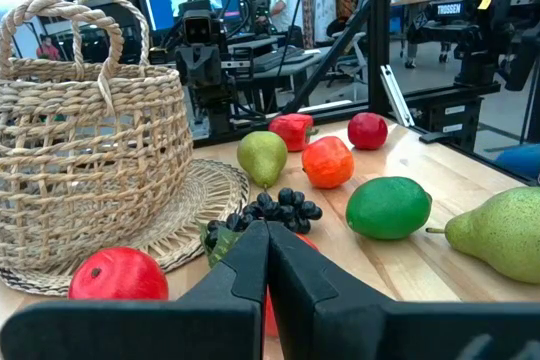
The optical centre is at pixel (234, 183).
- Give the pear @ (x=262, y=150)'s location relative to the fingertip point as (x, y, z) in centimeters; axes follow the camera with x right, y down, z forward.
= (3.3, -6.9, 38.6)
- Please provide the x, y, z coordinates, in centimeters, of the green lime in a frame centered at the closed fingertips of the gripper and aligned with the camera (x right, y down, z forward).
= (14.1, -0.1, 20.4)
